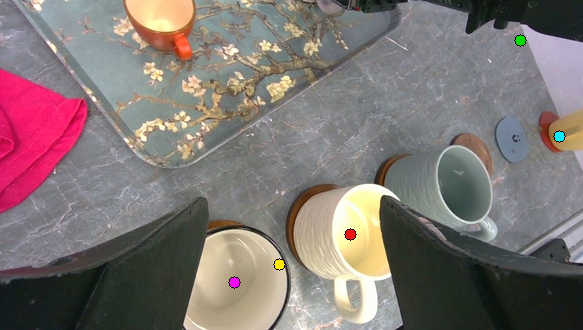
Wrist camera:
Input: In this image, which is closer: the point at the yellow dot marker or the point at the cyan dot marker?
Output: Of the point at the yellow dot marker and the point at the cyan dot marker, nearest the camera position is the point at the yellow dot marker.
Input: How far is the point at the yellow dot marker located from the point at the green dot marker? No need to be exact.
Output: The estimated distance from the point at the green dot marker to the point at the yellow dot marker is 27 inches.
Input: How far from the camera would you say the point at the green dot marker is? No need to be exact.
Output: The distance from the camera to the point at the green dot marker comes out to 24 inches.
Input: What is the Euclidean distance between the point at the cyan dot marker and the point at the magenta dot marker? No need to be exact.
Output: The 3D distance between the point at the cyan dot marker and the point at the magenta dot marker comes to 25 inches.
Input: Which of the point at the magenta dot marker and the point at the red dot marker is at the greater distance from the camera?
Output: Comparing how far the point at the magenta dot marker and the point at the red dot marker are from the camera, the farther is the point at the red dot marker.
